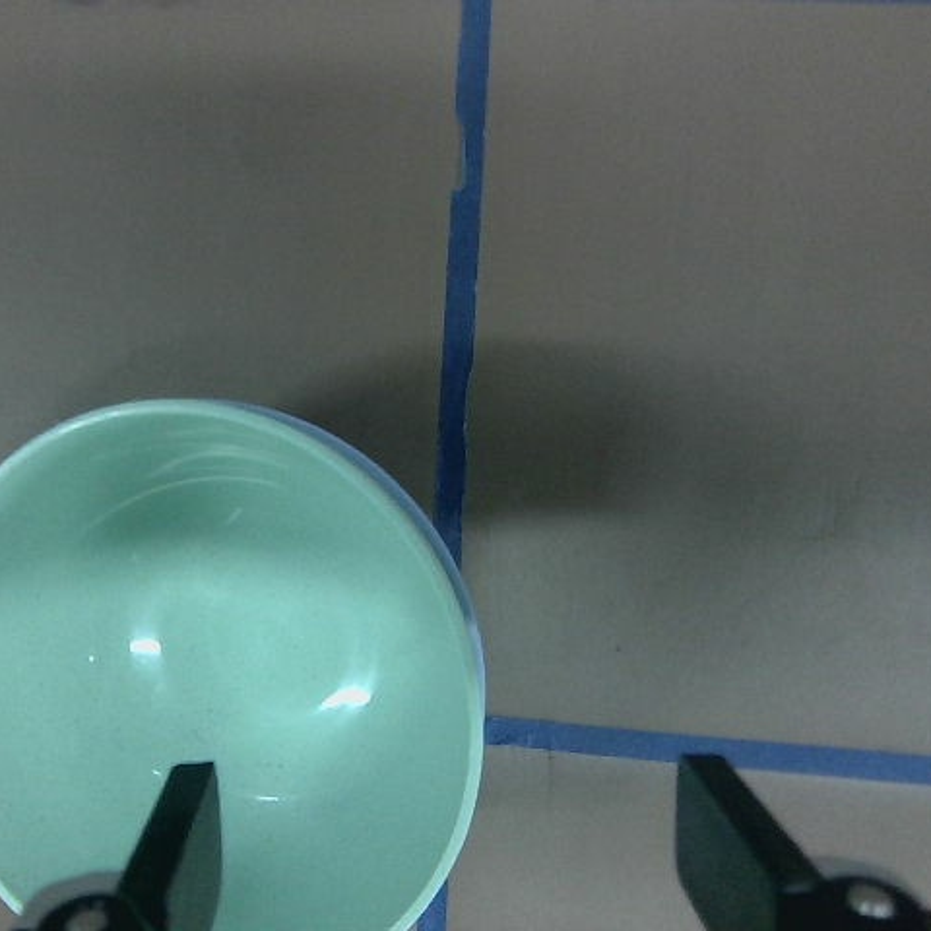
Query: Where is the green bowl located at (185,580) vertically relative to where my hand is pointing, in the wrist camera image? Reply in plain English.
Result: Looks like 0.5 cm up.
